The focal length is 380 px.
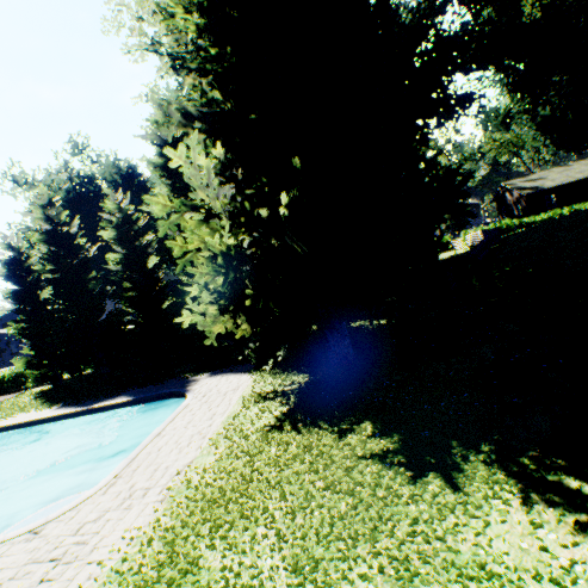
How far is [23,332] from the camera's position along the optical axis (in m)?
26.6

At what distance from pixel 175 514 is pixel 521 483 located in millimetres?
6502

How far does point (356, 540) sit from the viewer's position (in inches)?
228

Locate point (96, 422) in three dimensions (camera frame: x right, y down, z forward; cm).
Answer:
(-1029, 672, 1855)

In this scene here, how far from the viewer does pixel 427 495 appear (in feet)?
21.5

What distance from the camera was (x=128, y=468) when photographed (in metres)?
10.4

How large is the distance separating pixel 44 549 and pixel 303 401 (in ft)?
25.0

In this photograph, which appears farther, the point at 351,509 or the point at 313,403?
the point at 313,403

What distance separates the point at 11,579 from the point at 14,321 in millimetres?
25295

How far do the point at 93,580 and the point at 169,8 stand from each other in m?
16.7

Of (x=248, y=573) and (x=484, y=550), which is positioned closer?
(x=484, y=550)

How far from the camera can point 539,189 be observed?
1977 inches

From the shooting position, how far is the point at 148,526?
741 centimetres

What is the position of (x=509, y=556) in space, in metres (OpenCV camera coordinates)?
(2.83, 3.49, 5.05)

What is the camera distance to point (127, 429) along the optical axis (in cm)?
1835

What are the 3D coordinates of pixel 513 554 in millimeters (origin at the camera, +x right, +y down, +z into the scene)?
(2893, 3475, 5080)

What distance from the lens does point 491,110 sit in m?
46.9

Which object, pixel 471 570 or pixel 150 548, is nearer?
pixel 471 570

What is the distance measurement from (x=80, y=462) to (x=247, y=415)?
11.5 metres

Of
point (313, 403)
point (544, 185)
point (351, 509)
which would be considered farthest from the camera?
point (544, 185)

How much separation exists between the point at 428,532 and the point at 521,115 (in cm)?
4864

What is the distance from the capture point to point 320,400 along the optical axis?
12.0 metres

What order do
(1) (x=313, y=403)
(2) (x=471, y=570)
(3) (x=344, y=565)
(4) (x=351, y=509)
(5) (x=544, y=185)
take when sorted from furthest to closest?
1. (5) (x=544, y=185)
2. (1) (x=313, y=403)
3. (4) (x=351, y=509)
4. (3) (x=344, y=565)
5. (2) (x=471, y=570)
